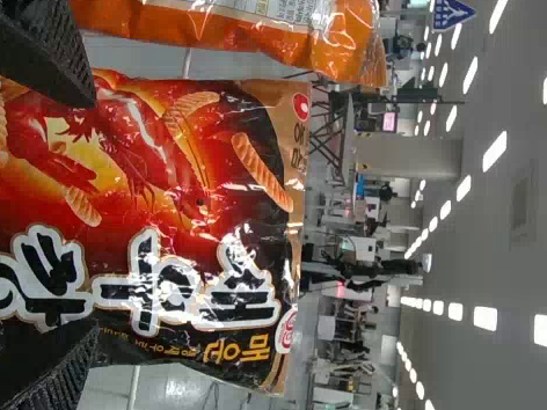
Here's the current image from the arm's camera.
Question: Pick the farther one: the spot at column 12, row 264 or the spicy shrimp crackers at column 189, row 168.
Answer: The spicy shrimp crackers at column 189, row 168.

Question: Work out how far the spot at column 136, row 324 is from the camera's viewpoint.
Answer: 19.3 cm.

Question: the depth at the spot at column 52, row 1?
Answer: 13.7 cm.

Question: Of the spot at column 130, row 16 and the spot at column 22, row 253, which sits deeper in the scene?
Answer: The spot at column 130, row 16.

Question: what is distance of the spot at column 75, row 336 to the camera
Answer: 13.8 cm.

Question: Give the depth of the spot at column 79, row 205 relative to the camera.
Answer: 18.9 cm.

